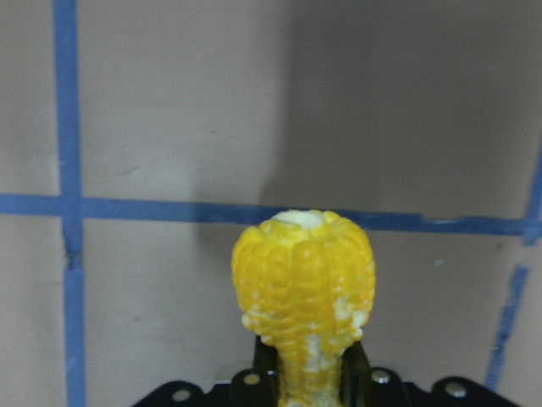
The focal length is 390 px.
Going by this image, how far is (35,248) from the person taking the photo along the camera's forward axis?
189 millimetres

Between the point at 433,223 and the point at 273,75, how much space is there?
0.361 ft

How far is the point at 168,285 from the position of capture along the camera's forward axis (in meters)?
0.199

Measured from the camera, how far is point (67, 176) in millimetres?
184

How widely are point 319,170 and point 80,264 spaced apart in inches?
4.99

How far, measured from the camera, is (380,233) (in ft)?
0.663

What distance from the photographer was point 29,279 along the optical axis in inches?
7.59

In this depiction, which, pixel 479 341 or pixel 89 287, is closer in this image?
pixel 89 287

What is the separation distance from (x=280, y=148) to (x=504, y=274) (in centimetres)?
14.1

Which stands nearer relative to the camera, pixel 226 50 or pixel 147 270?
pixel 226 50

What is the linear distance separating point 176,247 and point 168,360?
0.211 feet

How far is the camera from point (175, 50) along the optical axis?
175 mm

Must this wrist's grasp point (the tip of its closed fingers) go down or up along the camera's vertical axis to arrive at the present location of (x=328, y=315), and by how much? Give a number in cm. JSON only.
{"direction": "up", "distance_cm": 1.8}

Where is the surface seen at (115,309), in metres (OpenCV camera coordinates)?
(-0.081, 0.054, 0.200)

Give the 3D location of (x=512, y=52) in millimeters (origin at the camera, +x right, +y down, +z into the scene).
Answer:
(114, -72, 187)

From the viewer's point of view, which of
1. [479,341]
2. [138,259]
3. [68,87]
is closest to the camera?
[68,87]

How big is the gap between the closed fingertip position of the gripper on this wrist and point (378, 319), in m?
0.070

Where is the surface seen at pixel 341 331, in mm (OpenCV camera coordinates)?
(24, 46, 142)

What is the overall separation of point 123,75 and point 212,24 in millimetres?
46

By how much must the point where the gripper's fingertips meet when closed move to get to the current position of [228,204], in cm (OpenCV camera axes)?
(-3.5, -5.8, 3.2)

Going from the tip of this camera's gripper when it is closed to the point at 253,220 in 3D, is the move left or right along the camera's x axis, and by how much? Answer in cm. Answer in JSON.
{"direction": "left", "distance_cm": 2.2}

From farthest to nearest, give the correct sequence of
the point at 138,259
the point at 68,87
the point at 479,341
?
the point at 479,341 → the point at 138,259 → the point at 68,87

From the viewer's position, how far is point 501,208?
205 millimetres

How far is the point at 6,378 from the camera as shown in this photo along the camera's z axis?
204 millimetres

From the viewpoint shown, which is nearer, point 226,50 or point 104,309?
point 226,50

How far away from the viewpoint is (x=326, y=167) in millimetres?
192

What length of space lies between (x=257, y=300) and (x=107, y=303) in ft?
0.327
